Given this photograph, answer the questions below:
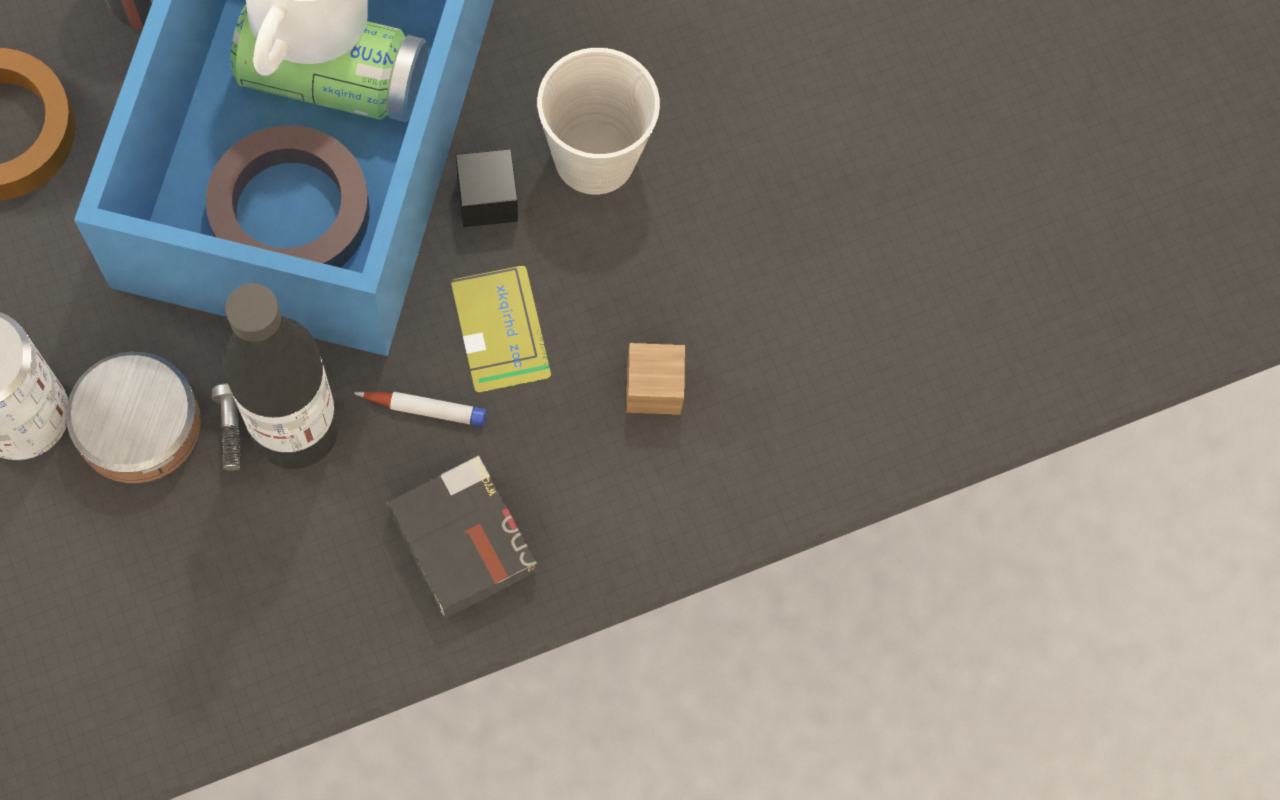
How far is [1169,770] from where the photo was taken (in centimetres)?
220.7

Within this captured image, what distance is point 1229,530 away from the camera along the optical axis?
229.5cm

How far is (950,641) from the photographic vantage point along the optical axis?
2239 millimetres

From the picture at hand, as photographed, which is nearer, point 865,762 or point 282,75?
point 282,75

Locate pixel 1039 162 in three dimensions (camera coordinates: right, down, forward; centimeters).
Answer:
(29.2, -17.4, 149.7)

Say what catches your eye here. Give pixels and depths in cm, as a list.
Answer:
- box [462,536]: 135.8 cm

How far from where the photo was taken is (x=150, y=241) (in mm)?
1319

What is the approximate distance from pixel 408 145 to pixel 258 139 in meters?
0.153

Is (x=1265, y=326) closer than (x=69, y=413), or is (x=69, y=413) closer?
(x=69, y=413)

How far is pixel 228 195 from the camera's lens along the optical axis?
1427 mm

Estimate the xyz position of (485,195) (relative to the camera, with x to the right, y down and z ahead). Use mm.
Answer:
(-108, -142, 1423)

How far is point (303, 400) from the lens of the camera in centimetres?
127.8

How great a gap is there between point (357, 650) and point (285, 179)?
1.132 feet

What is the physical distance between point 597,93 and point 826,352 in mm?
245

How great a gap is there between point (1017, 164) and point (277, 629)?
625 mm

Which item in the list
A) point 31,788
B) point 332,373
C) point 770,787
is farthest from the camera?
point 770,787

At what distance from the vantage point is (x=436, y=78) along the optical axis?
4.463 feet

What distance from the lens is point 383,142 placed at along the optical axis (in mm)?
1472
